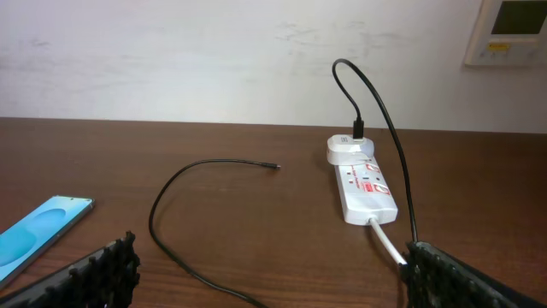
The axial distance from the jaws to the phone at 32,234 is 7.1 inches.
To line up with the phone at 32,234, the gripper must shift left.
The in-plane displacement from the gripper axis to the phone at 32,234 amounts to 11.0 inches left and 5.9 inches down.
